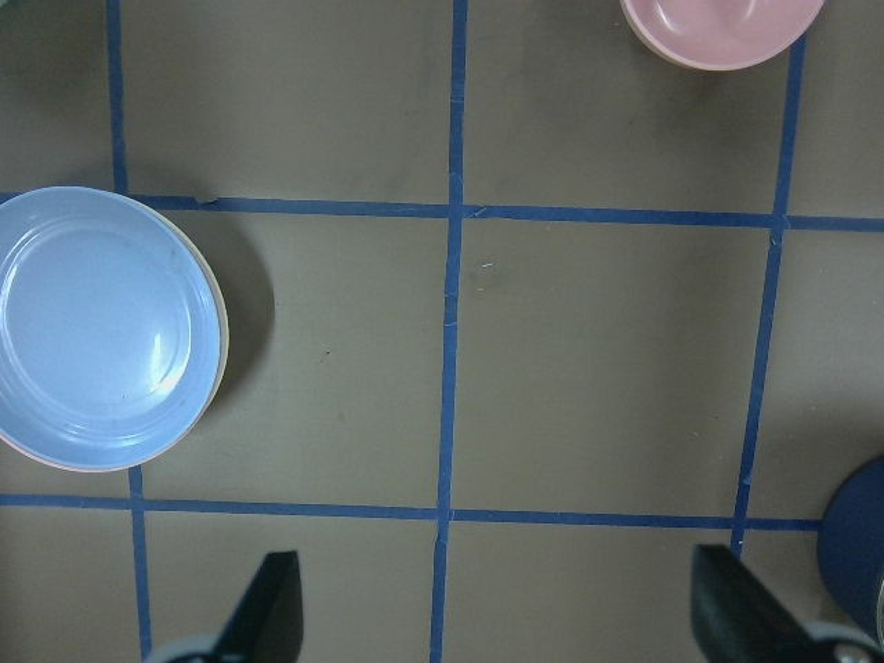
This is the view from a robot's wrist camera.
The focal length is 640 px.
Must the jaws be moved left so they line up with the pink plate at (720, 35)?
no
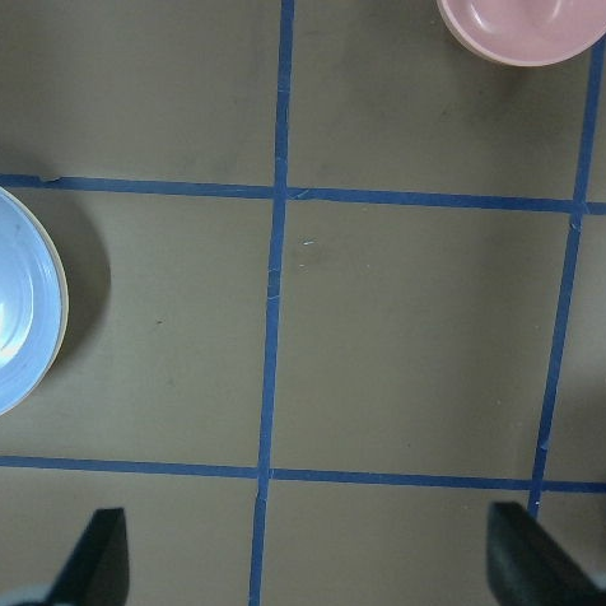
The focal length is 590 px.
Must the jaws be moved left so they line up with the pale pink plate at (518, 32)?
no
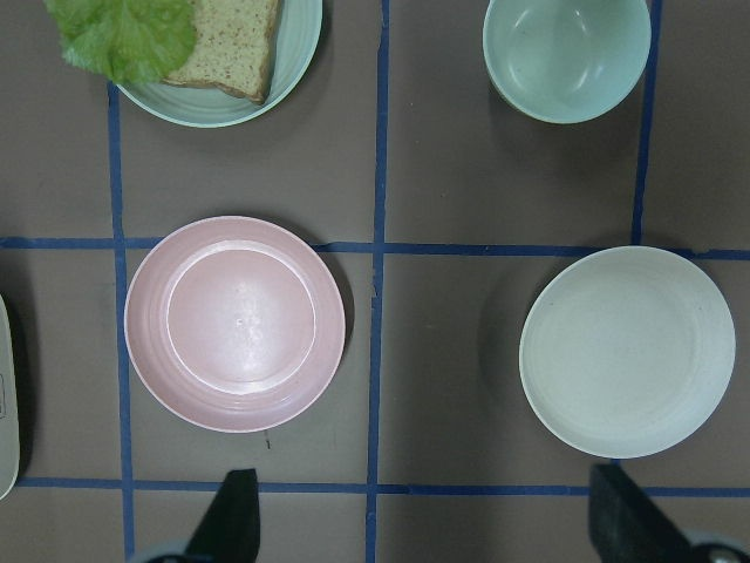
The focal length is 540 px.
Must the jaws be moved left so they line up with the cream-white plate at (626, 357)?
no
